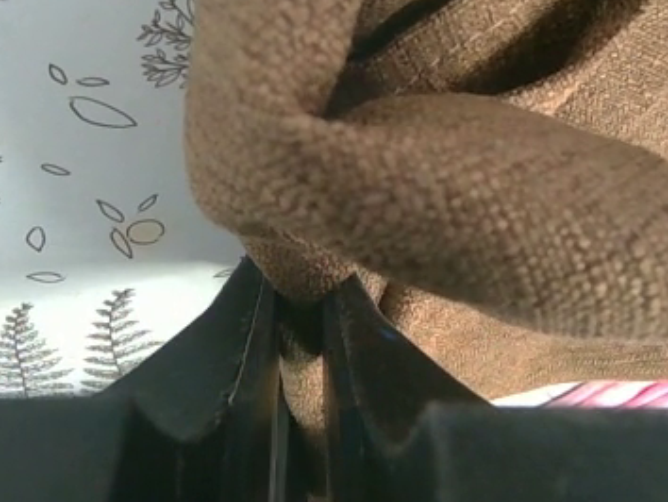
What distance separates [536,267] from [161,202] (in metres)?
0.07

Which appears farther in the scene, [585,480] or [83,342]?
[83,342]

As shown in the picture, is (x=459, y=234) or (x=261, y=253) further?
(x=261, y=253)

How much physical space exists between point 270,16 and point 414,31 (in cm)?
3.4

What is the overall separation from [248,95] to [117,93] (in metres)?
0.03

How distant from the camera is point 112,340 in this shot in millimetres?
167

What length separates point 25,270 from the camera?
0.14 metres

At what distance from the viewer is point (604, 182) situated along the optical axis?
0.279 ft

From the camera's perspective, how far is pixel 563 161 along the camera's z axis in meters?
0.09

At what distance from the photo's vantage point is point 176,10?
10.0 centimetres

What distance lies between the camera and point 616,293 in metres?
0.08

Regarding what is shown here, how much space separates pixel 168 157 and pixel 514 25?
6.0 cm

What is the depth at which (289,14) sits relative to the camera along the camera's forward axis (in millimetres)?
84

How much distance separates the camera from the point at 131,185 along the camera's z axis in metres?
0.13

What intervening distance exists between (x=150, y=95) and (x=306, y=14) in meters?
0.04

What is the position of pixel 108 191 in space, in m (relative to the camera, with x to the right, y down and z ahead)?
(-0.039, -0.010, 0.126)

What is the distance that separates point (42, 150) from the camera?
4.49 inches

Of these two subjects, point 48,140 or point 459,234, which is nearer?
point 459,234

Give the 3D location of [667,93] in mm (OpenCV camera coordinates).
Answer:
(68, -32, 150)

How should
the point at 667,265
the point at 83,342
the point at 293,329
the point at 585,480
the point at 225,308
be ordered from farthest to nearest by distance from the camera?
1. the point at 83,342
2. the point at 293,329
3. the point at 225,308
4. the point at 667,265
5. the point at 585,480

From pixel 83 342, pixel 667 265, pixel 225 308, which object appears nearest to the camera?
pixel 667 265

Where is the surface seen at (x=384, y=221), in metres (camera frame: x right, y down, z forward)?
(0.006, -0.004, 0.088)
